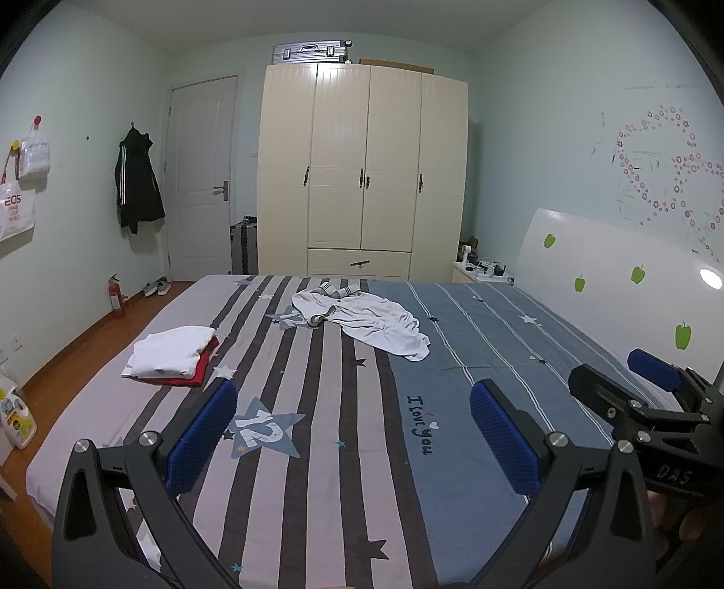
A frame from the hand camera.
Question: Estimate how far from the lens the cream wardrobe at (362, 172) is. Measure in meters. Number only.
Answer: 1.82

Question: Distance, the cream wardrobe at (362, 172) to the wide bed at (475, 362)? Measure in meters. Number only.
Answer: 1.52

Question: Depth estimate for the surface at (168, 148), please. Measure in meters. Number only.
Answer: 2.08

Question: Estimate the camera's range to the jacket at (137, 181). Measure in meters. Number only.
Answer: 1.74

